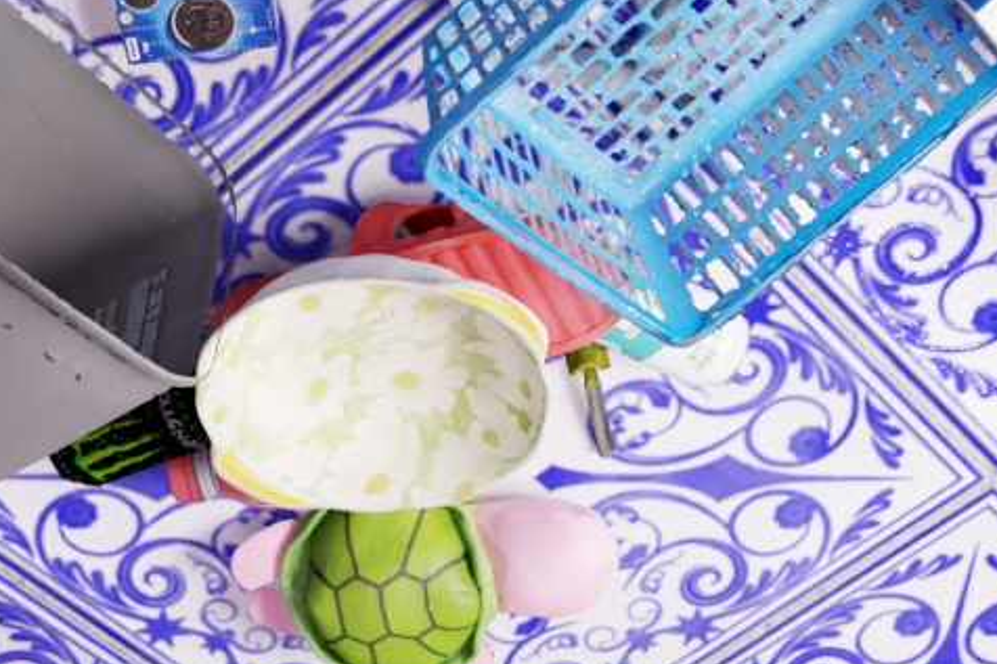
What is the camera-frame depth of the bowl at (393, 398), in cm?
103.3
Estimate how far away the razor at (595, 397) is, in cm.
115.2
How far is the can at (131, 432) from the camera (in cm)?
111.1
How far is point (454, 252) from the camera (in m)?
1.050
